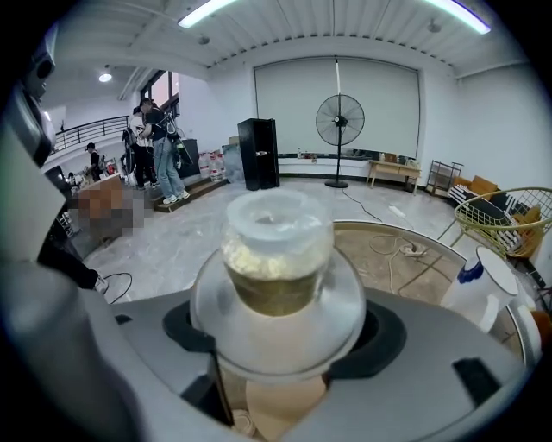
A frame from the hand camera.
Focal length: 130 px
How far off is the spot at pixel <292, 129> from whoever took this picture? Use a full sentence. The distance between the lens and the spot at pixel <292, 129> is 2485 mm.
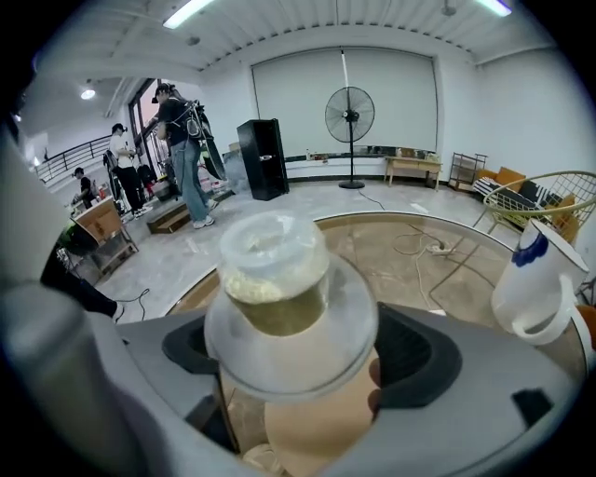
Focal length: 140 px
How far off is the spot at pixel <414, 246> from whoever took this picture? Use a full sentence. The distance between the lens and the spot at pixel <414, 246> is 807 mm.
